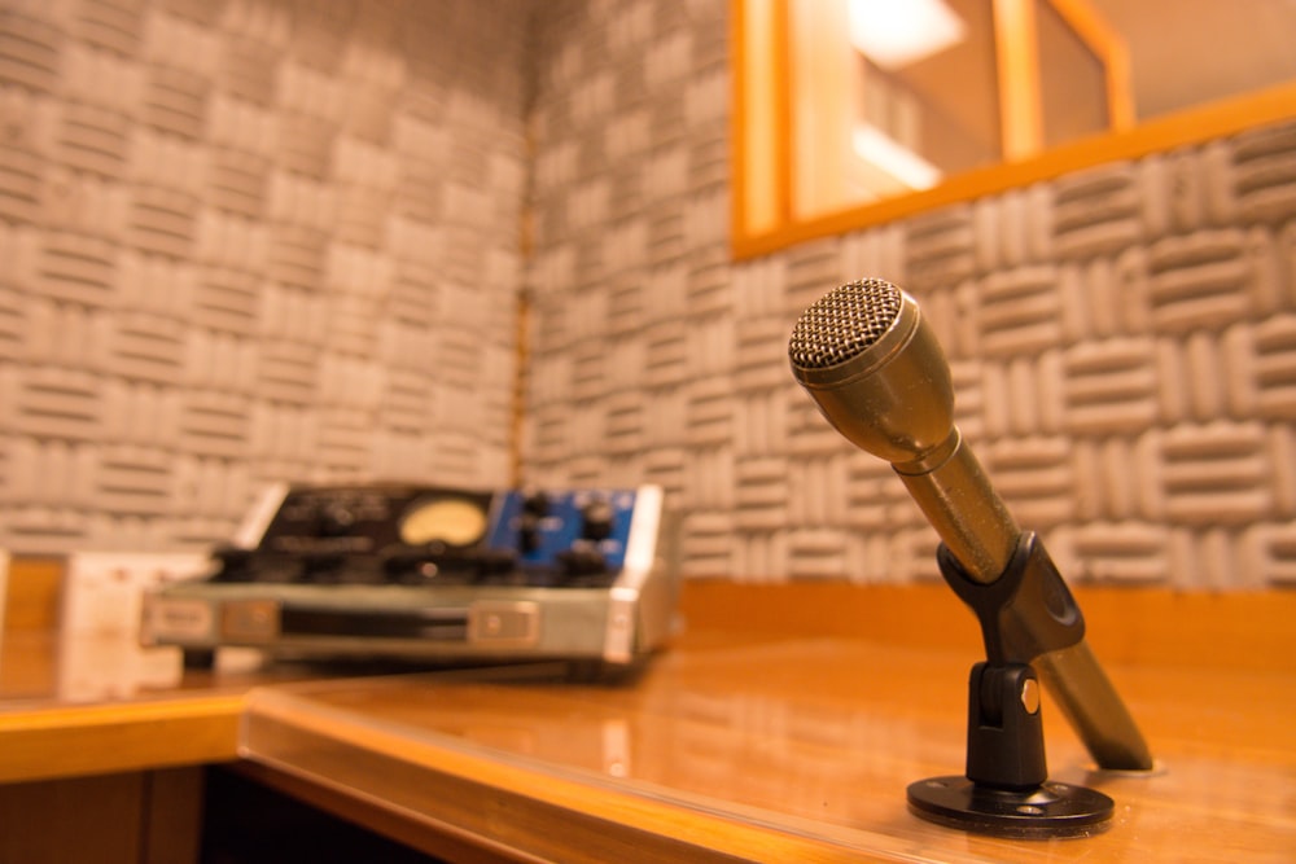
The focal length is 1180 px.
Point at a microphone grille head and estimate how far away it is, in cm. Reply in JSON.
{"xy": [844, 324], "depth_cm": 33.6}
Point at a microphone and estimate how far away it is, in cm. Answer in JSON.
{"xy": [940, 469], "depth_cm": 35.8}
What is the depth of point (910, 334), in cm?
33.1
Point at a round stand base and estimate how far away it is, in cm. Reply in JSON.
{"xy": [1012, 807], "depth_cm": 35.9}
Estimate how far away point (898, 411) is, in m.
0.336
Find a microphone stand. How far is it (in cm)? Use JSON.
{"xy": [1014, 709], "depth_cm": 36.9}
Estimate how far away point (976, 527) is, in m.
0.369
